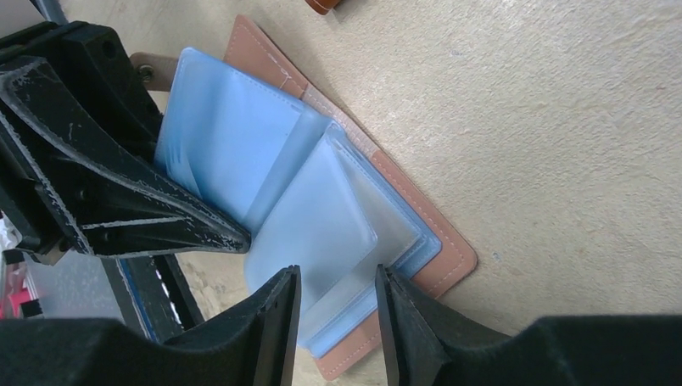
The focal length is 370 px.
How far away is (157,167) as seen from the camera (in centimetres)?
18.0

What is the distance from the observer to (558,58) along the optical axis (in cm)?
10.7

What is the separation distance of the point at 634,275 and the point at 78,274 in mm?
561

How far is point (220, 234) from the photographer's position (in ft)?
0.614

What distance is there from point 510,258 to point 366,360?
0.296ft

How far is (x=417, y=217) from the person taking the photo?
14.4 centimetres

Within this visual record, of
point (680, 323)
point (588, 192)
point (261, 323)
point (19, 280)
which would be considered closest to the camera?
point (680, 323)

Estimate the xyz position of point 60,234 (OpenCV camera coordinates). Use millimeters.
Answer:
(-139, 21, 182)

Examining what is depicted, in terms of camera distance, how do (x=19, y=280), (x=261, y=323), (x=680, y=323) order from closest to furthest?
(x=680, y=323), (x=261, y=323), (x=19, y=280)

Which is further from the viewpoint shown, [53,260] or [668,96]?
[53,260]

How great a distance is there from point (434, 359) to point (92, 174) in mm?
173

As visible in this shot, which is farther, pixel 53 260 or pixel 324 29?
pixel 53 260

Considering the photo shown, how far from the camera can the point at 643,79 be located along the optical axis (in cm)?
9.6

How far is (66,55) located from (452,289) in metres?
0.192

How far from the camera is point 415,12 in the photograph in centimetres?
13.3

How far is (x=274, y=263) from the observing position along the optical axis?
7.33 inches

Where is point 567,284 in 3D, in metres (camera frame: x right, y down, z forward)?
(0.072, 0.029, 0.115)

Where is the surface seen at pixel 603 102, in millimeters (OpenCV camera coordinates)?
(74, -26, 102)

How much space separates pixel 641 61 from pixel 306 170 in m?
0.121

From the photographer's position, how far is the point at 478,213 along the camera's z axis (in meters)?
0.130

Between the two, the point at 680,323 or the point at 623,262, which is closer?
the point at 680,323

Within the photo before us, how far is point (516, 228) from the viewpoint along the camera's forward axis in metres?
0.123

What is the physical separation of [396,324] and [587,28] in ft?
0.335
